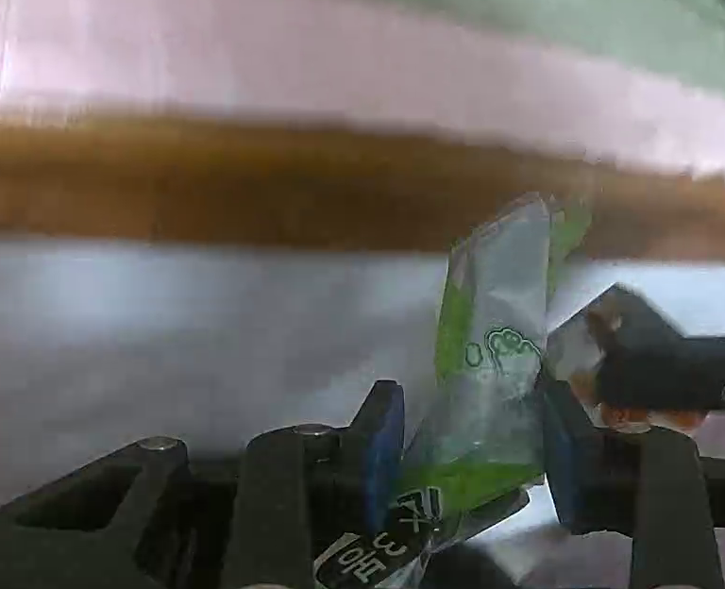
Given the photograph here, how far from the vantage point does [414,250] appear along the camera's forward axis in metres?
0.306

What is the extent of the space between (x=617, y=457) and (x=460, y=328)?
0.221 ft

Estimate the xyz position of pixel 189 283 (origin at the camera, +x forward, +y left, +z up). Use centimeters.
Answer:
(29.6, 7.4, 0.4)

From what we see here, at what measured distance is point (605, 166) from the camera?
0.910 ft

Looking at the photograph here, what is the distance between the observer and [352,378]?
0.409m

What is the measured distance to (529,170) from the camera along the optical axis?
0.262 meters

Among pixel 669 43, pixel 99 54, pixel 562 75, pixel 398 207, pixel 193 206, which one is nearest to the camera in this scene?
pixel 99 54

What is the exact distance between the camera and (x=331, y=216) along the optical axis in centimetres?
26.4

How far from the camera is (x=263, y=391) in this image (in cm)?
38.5

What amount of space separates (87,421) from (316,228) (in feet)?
0.582

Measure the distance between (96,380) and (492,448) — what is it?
244 millimetres

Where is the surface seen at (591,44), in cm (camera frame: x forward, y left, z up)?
(35.8, -12.4, 13.7)

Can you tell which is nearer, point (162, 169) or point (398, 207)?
point (162, 169)

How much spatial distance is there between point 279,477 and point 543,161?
205mm

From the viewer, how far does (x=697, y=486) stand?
0.269 feet

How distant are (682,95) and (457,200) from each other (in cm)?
19.9

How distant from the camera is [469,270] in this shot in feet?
0.569

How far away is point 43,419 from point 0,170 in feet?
0.614

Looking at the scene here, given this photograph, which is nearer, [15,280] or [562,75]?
[15,280]

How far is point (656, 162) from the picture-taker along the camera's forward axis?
29.2cm

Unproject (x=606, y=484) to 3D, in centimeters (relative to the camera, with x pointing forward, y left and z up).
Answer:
(9.6, -3.4, -2.8)

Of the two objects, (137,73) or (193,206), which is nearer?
(137,73)

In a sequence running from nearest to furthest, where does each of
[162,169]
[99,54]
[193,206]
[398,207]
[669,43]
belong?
[99,54] < [162,169] < [193,206] < [398,207] < [669,43]
